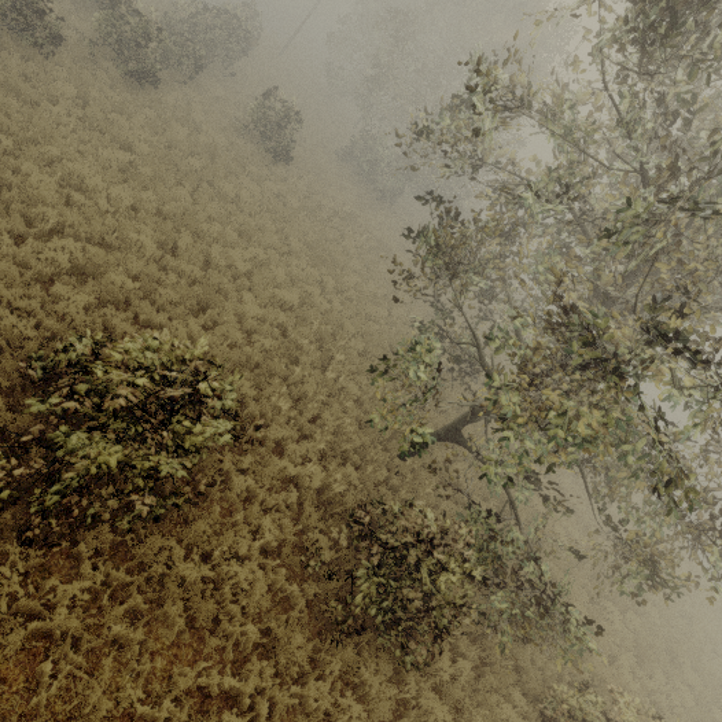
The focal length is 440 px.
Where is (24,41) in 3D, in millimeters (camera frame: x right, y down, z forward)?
(-10059, -9510, 12649)

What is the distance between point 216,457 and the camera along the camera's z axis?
7.79m

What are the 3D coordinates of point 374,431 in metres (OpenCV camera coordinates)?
(0.33, 1.94, 12.11)

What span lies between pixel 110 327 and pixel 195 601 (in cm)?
541

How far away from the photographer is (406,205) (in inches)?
1359

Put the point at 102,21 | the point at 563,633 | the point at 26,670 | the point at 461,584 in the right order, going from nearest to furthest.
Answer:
the point at 26,670
the point at 461,584
the point at 563,633
the point at 102,21

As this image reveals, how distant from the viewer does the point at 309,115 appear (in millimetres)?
31479

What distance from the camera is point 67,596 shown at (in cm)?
532

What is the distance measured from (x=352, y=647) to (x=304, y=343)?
7170 mm

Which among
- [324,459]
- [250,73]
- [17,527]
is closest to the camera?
[17,527]

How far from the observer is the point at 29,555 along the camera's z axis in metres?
5.52

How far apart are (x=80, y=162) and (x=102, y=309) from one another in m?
4.88

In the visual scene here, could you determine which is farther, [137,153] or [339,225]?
[339,225]

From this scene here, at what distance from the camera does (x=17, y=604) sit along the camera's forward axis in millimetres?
5105

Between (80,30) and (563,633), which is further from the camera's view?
(80,30)

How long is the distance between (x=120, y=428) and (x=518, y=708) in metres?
9.24

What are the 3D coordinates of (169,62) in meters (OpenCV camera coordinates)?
(-8.22, -12.77, 18.42)

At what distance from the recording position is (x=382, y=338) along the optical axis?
15098mm

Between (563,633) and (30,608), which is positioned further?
(563,633)

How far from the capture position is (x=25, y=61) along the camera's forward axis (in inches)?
509

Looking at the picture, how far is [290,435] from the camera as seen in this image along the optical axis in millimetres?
9986
